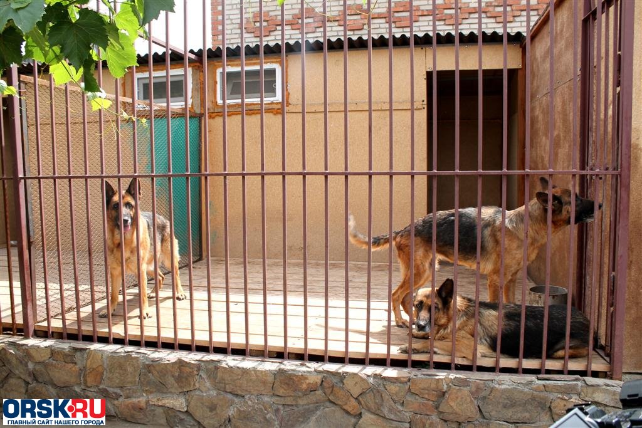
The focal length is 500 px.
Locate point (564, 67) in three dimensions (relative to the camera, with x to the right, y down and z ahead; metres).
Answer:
(2.70, -1.62, 5.57)

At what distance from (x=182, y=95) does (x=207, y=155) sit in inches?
217

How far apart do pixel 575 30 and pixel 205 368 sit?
3883mm

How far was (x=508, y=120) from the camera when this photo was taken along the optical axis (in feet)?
32.6

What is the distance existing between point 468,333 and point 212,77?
243 inches

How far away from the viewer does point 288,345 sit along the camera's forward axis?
14.2 ft

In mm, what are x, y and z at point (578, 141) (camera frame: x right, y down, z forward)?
(2379, -671, 4637)

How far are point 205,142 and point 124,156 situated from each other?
490cm

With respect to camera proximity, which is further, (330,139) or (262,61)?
(330,139)

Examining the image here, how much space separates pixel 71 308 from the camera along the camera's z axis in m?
5.64

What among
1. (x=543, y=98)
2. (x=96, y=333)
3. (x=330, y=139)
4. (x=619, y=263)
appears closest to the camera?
(x=619, y=263)

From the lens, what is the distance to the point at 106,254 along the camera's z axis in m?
4.83

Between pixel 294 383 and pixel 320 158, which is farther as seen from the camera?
pixel 320 158

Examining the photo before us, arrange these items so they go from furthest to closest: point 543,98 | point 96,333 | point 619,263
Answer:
1. point 543,98
2. point 96,333
3. point 619,263

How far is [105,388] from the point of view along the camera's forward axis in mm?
4496

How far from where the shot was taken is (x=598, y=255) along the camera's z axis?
4219 mm

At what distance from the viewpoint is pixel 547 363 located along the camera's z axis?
388 cm

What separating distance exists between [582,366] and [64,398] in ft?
14.6

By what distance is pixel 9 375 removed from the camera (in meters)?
4.83

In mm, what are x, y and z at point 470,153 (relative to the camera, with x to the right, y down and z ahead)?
(3281, -1334, 11031)

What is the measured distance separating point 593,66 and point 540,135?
8.56 ft

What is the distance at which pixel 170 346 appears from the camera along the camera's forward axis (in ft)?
15.3

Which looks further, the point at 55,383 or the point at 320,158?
the point at 320,158
